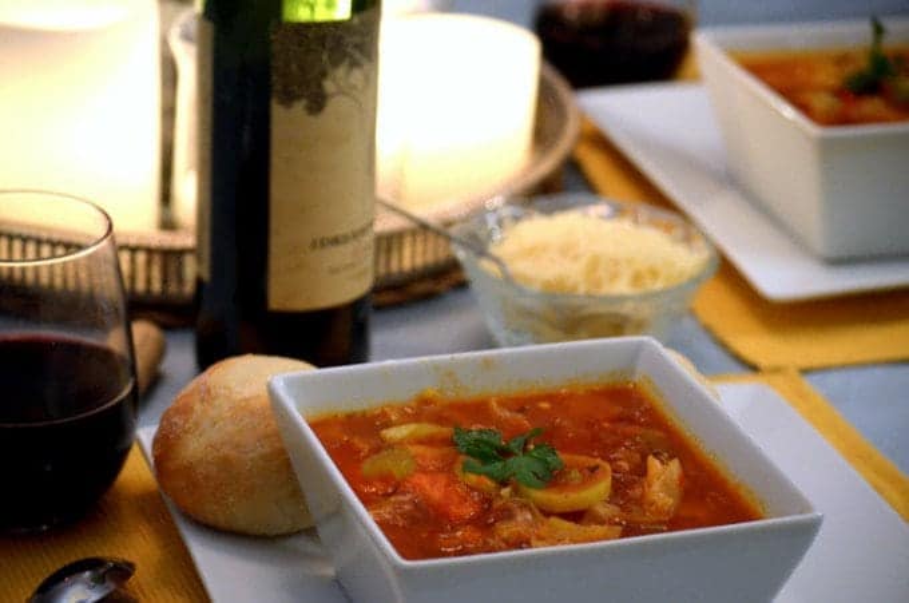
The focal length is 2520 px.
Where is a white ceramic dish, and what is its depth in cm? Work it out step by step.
Location: (804, 151)
Opposite edges: (726, 26), (889, 253)
Span in the image = √((889 − 726)² + (253 − 26)²) = 279 px
True span ≈ 13.7 cm
Distance from the camera = focal length × true span / span in the image = 2520 × 13.7 / 279 = 123.7 cm
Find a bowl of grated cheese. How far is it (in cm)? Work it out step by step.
Location: (582, 268)
Opposite edges: (461, 265), (715, 268)
Span in the image = √((715 − 461)² + (268 − 265)²) = 254 px
True span ≈ 11.5 cm
Distance from the camera = focal length × true span / span in the image = 2520 × 11.5 / 254 = 114.1 cm
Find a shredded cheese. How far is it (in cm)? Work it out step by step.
Location: (595, 256)
Opposite edges: (491, 248), (705, 261)
Span in the image = √((705 − 491)² + (261 − 248)²) = 214 px
True span ≈ 9.8 cm
Distance from the camera = focal length × true span / span in the image = 2520 × 9.8 / 214 = 115.4 cm
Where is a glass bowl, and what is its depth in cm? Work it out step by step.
Location: (566, 308)
Opposite edges: (467, 276), (707, 278)
Span in the image = √((707 − 467)² + (278 − 276)²) = 240 px
True span ≈ 10.7 cm
Distance from the camera = focal length × true span / span in the image = 2520 × 10.7 / 240 = 112.3 cm
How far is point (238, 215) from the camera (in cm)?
105.8
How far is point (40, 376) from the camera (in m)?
0.956
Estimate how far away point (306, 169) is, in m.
1.046
